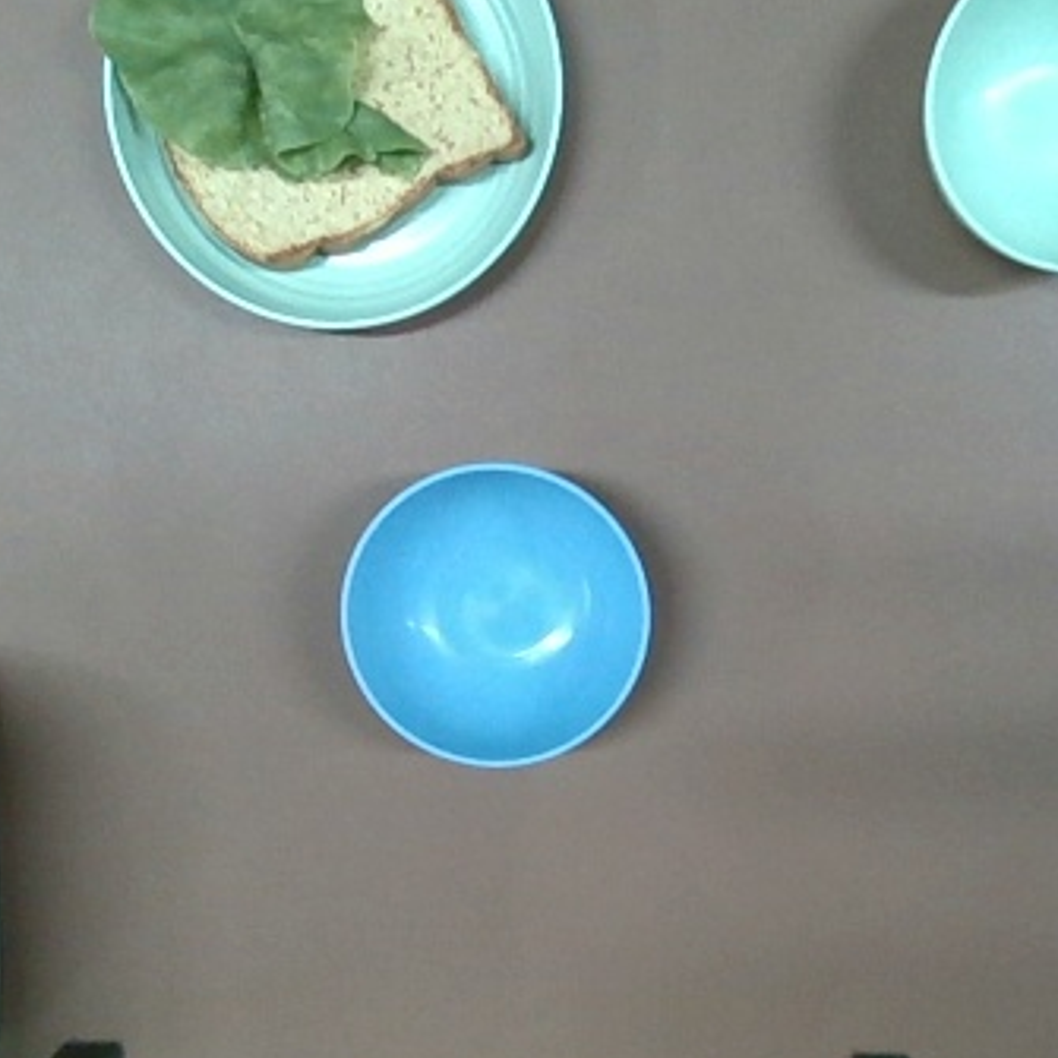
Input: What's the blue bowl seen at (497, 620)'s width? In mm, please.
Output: 136
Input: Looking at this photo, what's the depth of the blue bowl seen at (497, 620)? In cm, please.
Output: 58.0
